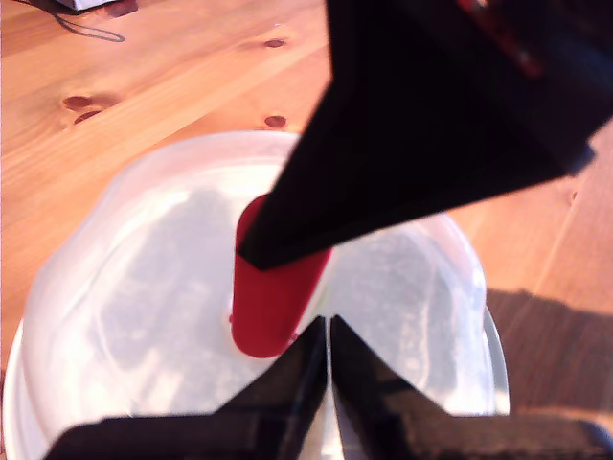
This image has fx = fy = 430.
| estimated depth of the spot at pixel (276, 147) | 25.5 cm |
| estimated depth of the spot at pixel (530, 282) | 24.8 cm |
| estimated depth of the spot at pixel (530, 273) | 25.2 cm |
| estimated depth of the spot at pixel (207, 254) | 21.7 cm |
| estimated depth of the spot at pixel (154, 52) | 33.8 cm |
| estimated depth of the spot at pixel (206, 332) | 19.2 cm |
